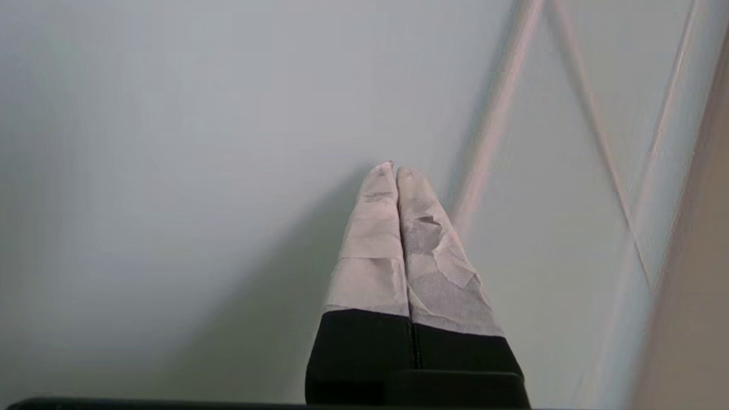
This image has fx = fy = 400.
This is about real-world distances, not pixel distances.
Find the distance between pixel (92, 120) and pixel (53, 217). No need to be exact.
4 cm
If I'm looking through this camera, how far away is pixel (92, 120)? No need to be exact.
16 cm
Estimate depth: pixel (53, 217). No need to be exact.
15 cm
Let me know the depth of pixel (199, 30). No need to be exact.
18 cm
